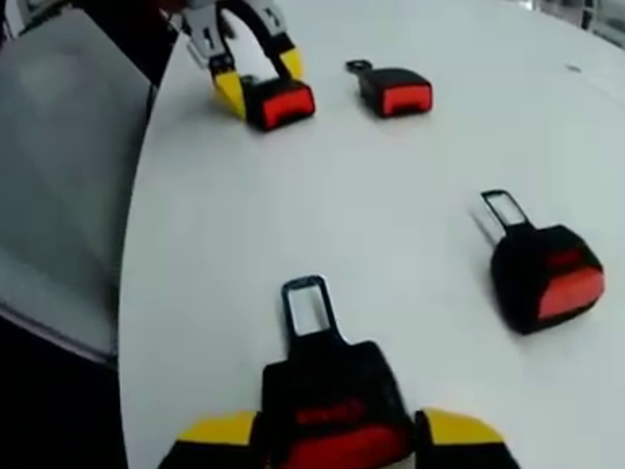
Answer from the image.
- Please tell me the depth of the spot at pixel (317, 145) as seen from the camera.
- Around 25.7 cm
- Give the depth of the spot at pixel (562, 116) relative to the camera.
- Around 27.2 cm
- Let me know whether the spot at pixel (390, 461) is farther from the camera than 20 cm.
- Nope
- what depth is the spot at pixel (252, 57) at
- Around 45.8 cm
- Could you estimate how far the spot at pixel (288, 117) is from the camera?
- Around 27.7 cm
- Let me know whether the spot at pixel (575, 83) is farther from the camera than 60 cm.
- Nope
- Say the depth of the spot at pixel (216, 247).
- Around 19.6 cm
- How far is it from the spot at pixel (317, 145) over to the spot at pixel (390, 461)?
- Around 21.8 cm
